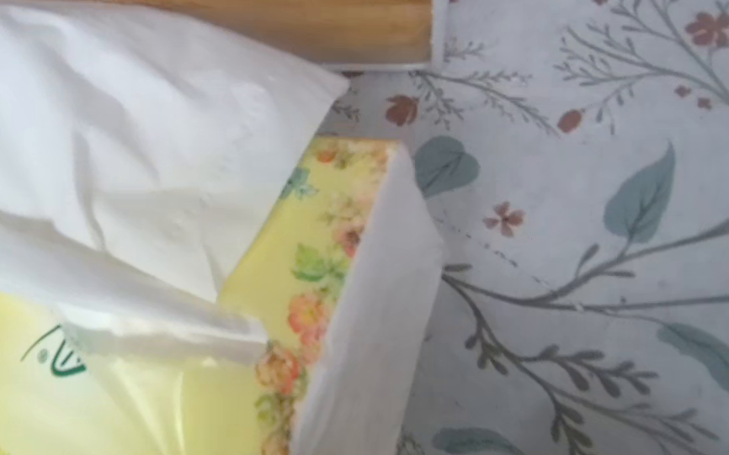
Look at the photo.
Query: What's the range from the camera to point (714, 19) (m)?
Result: roughly 0.211m
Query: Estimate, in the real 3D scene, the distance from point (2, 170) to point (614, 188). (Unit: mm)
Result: roughly 173mm
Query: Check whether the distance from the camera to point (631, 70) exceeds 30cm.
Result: no
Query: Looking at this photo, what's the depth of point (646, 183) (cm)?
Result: roughly 19.3cm
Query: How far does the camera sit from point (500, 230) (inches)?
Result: roughly 7.5in
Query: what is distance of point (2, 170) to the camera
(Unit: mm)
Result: roughly 106mm
